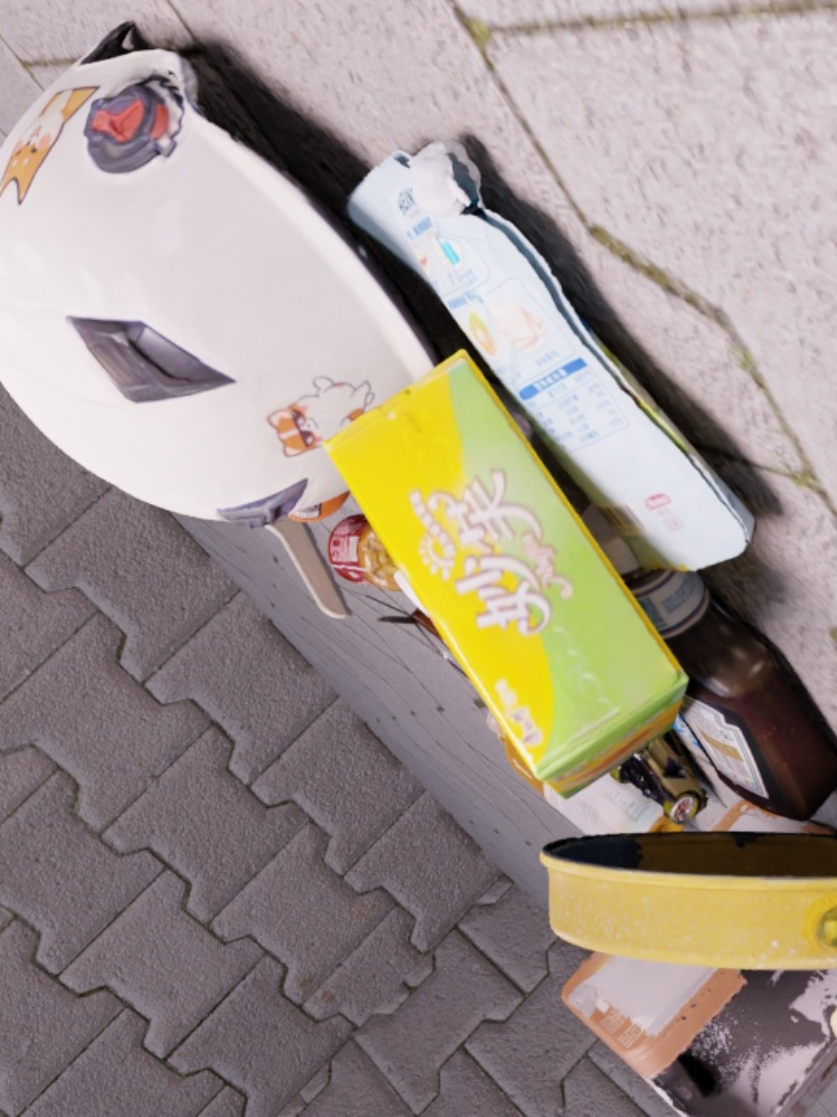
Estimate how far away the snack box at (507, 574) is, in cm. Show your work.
Endpoints: (391, 396), (628, 755)
Real size ≈ 18.9 cm
Size in the image = √((628 - 391)² + (755 - 396)²) = 430 px
Focal length ≈ 1420 px
Distance from the camera = focal length · real size / size in the image = 1420 · 18.9 / 430 = 62.4 cm
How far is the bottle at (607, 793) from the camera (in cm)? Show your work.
Endpoints: (505, 745), (682, 827)
Real size ≈ 15.7 cm
Size in the image = √((682 - 505)² + (827 - 745)²) = 195 px
Distance from the camera = focal length · real size / size in the image = 1420 · 15.7 / 195 = 114.3 cm
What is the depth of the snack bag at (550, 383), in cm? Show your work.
Endpoints: (385, 158), (729, 561)
Real size ≈ 20.1 cm
Size in the image = √((729 - 385)² + (561 - 158)²) = 530 px
Distance from the camera = focal length · real size / size in the image = 1420 · 20.1 / 530 = 53.9 cm
